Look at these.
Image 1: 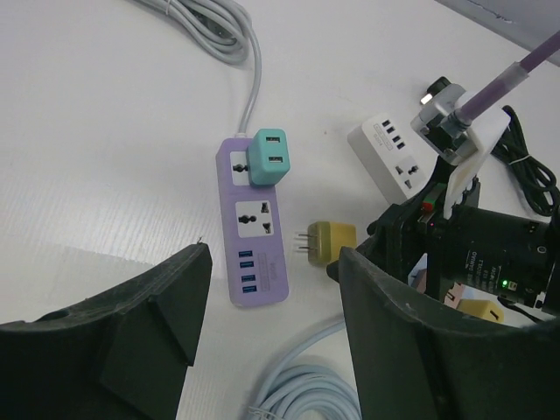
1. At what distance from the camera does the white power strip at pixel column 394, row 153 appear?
0.390 m or so.
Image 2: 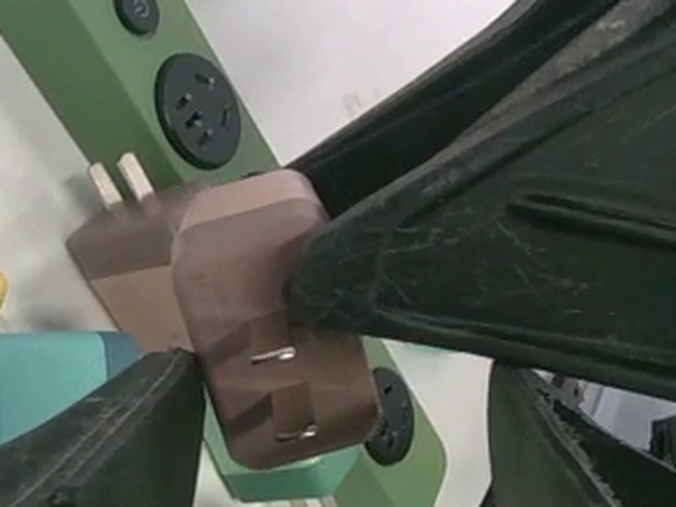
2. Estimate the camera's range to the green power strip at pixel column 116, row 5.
About 0.261 m from the camera.
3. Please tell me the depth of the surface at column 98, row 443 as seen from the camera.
Approximately 0.101 m.
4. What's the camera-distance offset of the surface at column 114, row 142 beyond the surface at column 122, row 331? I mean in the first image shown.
About 0.247 m.
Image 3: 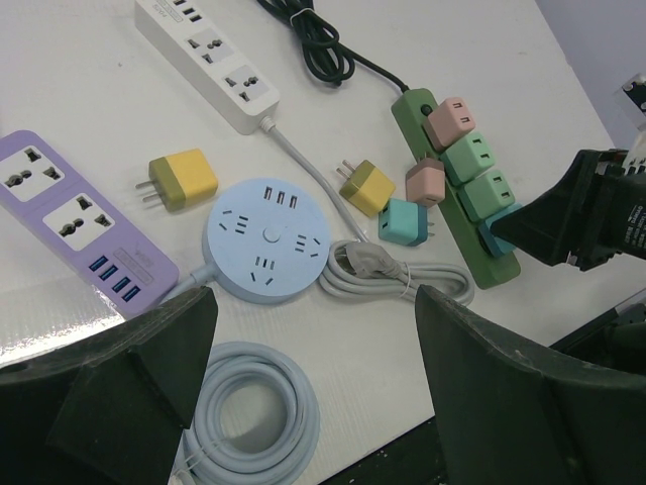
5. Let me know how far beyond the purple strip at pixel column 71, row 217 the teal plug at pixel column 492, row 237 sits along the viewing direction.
Roughly 0.138 m farther from the camera.
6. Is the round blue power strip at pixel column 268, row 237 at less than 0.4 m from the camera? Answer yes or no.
Yes.
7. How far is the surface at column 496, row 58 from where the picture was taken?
0.608 m.
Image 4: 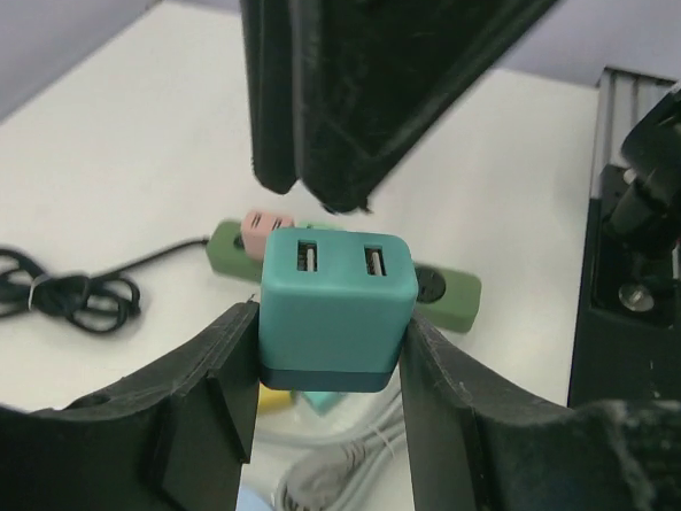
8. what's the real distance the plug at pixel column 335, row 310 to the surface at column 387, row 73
Just about 0.056 m.
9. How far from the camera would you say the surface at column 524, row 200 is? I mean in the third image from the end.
Maybe 0.134 m.
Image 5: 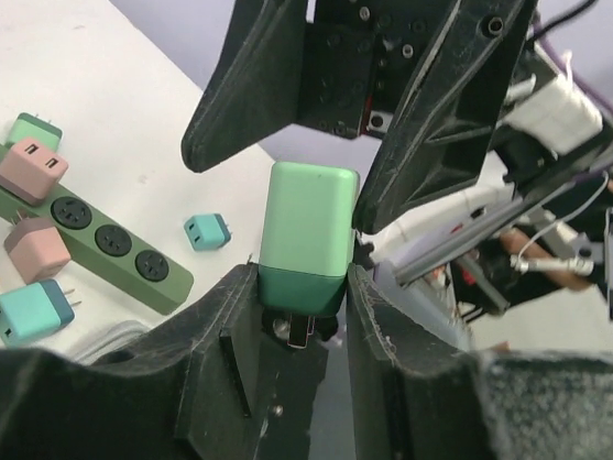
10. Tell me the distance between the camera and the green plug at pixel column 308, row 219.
Looks like 0.125 m.
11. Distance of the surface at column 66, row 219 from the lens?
Maybe 0.401 m.
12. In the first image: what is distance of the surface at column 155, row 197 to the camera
Its depth is about 0.320 m.
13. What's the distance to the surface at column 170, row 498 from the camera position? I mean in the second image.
Close to 0.124 m.
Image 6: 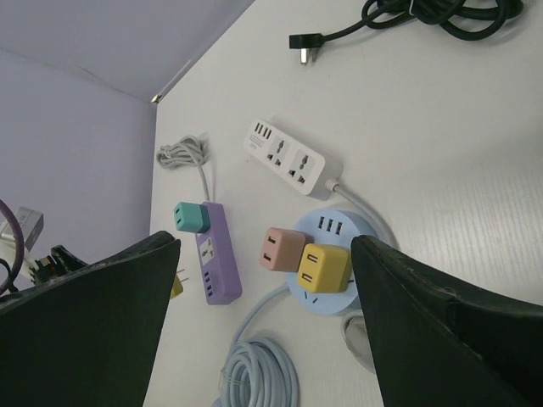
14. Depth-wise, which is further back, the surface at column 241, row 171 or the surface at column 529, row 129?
It's the surface at column 241, row 171.
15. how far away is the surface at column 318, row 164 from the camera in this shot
The depth is 0.361 m.
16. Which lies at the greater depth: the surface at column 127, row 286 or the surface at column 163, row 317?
The farther one is the surface at column 163, row 317.
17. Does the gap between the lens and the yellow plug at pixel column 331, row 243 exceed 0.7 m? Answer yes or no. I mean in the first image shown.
No.
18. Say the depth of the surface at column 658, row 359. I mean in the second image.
Roughly 0.142 m from the viewpoint.
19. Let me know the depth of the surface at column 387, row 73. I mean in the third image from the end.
0.078 m.
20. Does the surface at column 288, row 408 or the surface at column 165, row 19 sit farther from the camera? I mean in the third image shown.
I'd go with the surface at column 165, row 19.
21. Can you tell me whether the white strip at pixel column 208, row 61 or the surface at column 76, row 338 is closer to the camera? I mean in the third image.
The surface at column 76, row 338 is closer.
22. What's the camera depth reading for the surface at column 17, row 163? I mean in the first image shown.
Estimated at 0.289 m.
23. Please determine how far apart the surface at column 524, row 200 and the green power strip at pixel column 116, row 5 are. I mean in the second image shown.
It comes to 0.168 m.
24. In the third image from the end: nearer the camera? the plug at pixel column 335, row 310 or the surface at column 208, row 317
The nearer one is the plug at pixel column 335, row 310.
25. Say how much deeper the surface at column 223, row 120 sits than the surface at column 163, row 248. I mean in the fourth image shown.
Roughly 0.119 m farther from the camera.
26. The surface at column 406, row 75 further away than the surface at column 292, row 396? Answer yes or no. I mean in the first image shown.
Yes.
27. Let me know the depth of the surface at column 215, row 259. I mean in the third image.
It's 0.311 m away.
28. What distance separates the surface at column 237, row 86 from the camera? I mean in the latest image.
It's about 0.571 m away.
